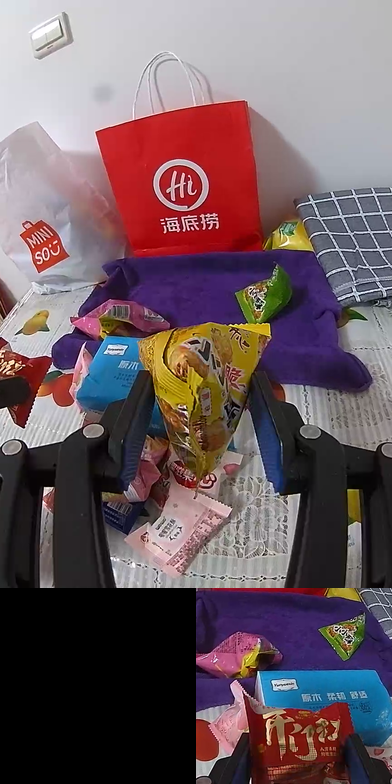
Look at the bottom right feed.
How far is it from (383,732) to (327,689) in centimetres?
8.1

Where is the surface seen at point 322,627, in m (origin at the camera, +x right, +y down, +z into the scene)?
(0.051, -0.104, 0.397)

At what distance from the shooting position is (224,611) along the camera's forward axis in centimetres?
37.7

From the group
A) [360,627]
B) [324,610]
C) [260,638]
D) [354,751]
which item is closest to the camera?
[354,751]

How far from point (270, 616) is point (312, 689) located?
0.218 m

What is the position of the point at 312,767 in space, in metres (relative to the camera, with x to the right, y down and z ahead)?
(0.009, 0.040, 0.106)

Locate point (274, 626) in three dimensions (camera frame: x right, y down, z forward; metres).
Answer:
(-0.033, -0.104, 0.386)

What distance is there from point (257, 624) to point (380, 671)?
22.7cm

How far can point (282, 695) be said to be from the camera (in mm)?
228

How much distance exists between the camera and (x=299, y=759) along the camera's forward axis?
10.4 centimetres

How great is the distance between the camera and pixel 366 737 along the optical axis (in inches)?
9.47

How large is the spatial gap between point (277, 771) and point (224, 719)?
147 mm

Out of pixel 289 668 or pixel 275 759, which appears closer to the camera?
pixel 275 759

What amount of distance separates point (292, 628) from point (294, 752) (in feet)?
1.038

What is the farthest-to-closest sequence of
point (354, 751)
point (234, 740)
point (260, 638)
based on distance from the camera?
point (260, 638)
point (234, 740)
point (354, 751)

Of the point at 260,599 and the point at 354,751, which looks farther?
the point at 260,599

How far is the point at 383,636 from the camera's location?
398 mm

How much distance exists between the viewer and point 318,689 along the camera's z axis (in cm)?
24.1

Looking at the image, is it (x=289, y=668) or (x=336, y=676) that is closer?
(x=336, y=676)

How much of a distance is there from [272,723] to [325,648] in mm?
288

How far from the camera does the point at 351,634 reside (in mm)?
366

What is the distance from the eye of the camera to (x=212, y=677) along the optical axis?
0.253 meters

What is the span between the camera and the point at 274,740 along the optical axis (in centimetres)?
10.7
